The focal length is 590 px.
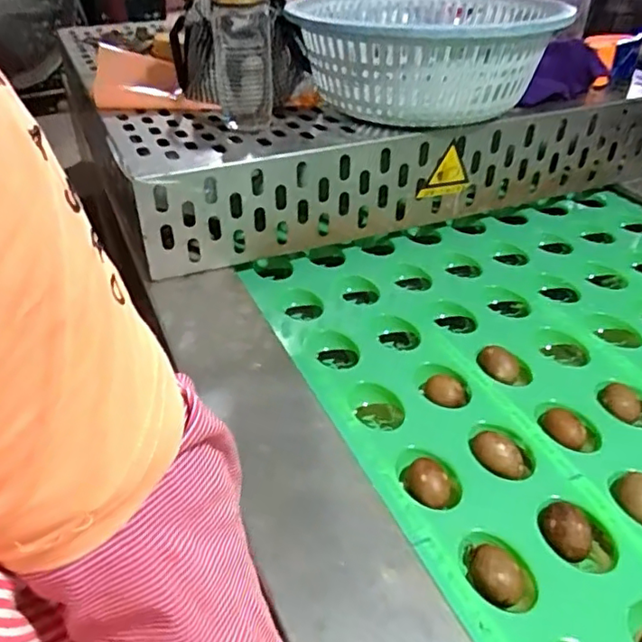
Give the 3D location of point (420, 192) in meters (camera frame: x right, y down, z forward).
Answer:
(0.139, -0.179, 0.840)

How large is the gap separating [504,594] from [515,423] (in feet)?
0.602

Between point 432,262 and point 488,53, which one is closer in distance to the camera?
point 488,53

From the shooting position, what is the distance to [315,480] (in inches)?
19.63

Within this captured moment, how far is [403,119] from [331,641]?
2.040 feet

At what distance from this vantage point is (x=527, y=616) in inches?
17.01

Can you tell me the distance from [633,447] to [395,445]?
226 millimetres

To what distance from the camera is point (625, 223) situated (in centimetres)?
92.9

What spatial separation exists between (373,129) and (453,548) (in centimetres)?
54.6

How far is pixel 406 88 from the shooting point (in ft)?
2.561

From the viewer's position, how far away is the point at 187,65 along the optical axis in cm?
87.7

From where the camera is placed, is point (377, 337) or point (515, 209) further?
point (515, 209)

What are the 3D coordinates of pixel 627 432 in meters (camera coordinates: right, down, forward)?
(0.302, 0.110, 0.586)

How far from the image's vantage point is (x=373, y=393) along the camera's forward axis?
627mm

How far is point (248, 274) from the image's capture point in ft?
2.645

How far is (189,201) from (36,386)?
569mm

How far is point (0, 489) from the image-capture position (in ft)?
0.569

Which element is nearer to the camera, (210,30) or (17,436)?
(17,436)

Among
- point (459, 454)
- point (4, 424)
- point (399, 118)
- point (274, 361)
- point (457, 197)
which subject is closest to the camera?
point (4, 424)

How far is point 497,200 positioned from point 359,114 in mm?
254

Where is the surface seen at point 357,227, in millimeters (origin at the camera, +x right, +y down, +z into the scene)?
(51, -131, 841)

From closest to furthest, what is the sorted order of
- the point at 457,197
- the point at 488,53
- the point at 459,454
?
1. the point at 459,454
2. the point at 488,53
3. the point at 457,197

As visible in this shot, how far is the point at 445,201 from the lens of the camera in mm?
867
